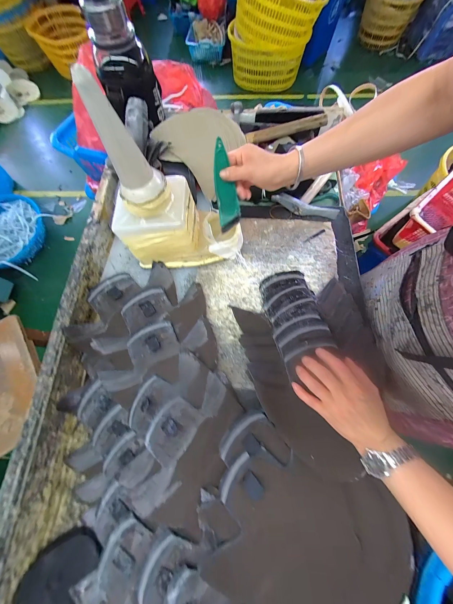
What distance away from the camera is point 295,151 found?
33.7cm

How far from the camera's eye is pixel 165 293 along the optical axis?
0.409 meters

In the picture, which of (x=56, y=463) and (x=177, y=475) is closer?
(x=177, y=475)

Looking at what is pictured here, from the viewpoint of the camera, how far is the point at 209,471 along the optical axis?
31.1 cm

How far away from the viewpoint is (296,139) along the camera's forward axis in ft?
1.725

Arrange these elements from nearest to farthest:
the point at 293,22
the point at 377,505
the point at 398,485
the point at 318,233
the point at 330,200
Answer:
1. the point at 398,485
2. the point at 377,505
3. the point at 318,233
4. the point at 330,200
5. the point at 293,22

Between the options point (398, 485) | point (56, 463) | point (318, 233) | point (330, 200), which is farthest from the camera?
point (330, 200)

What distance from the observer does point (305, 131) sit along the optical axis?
0.517 m

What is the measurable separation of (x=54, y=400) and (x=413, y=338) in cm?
55.5

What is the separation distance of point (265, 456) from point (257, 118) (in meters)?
0.713

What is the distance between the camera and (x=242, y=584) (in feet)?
0.866

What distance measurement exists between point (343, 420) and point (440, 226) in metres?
1.027

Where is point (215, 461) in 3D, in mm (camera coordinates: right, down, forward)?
(-16, 237, 315)

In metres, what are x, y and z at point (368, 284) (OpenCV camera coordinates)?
(0.307, -0.038, 0.457)

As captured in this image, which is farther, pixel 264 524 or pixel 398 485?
pixel 264 524

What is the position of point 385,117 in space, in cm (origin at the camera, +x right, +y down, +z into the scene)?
(22.0, -25.5, 29.3)

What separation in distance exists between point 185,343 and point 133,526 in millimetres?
263

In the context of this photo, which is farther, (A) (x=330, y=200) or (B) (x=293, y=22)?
(B) (x=293, y=22)

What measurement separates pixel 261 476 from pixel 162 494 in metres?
0.141

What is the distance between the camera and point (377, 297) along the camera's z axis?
408mm

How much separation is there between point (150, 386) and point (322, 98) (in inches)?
45.11

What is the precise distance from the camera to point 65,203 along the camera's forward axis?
1.554 m

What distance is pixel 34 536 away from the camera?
0.306 m
